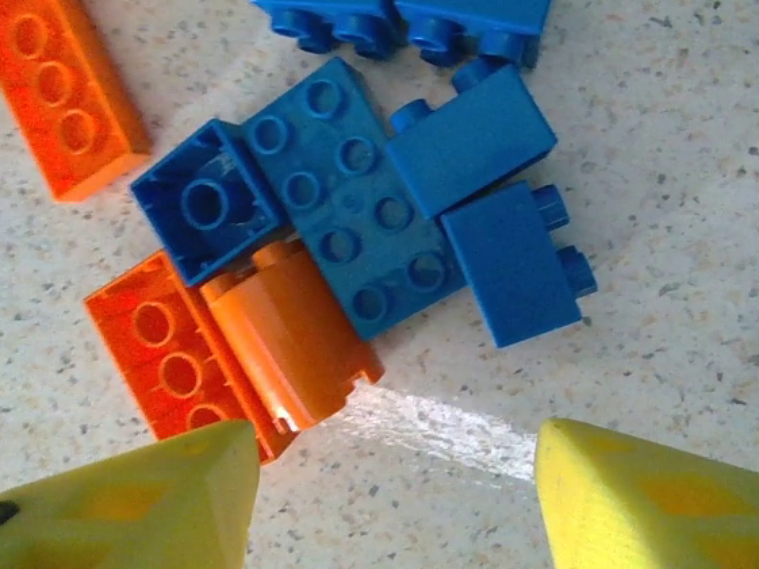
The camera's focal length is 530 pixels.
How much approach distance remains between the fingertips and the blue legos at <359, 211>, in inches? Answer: 2 in
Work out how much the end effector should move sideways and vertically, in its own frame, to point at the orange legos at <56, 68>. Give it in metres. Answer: left 0.10 m, up 0.05 m
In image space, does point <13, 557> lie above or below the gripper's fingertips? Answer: below
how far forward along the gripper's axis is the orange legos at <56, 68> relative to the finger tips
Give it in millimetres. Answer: 95 mm
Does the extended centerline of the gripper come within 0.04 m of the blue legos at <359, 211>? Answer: yes
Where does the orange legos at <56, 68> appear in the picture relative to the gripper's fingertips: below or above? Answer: above
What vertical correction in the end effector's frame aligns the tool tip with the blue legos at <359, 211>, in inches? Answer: up 1 in
